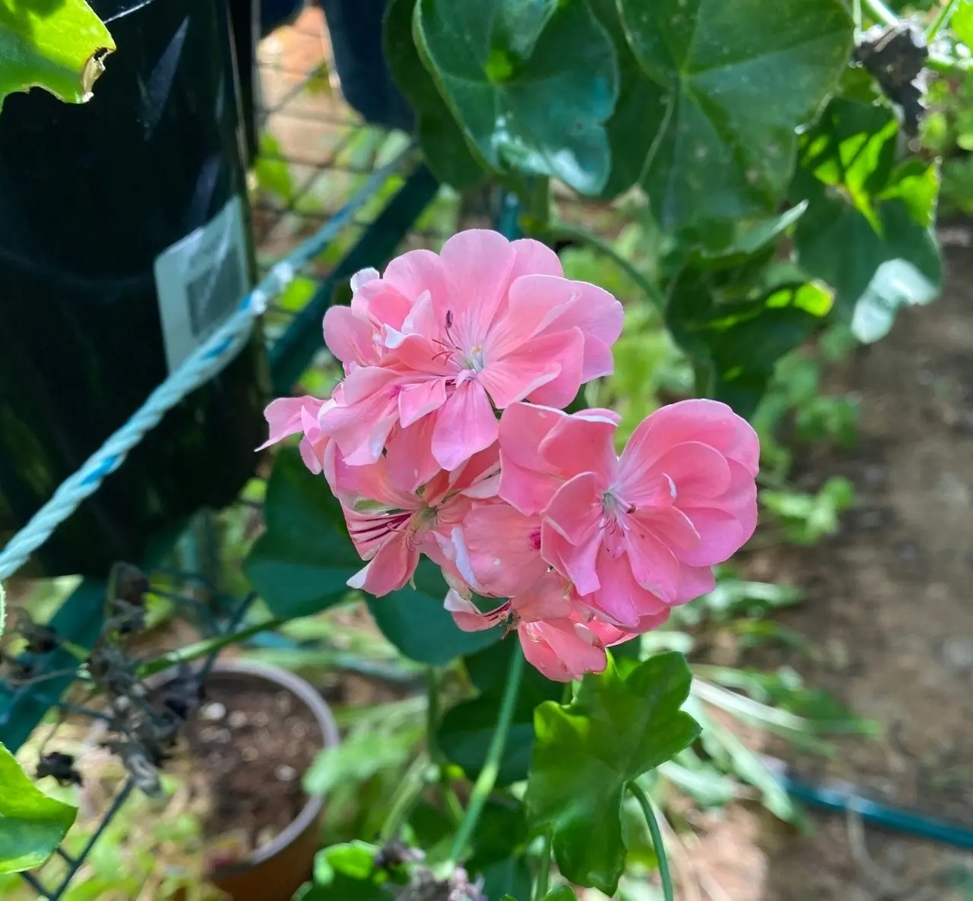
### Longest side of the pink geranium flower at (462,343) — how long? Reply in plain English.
5.4 centimetres end to end.

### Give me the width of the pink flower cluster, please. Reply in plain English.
8.0 centimetres

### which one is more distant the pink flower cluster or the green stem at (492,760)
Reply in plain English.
The green stem, it's more distant.

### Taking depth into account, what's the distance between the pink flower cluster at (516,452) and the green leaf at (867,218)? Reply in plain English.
My estimate is 18.0 centimetres.

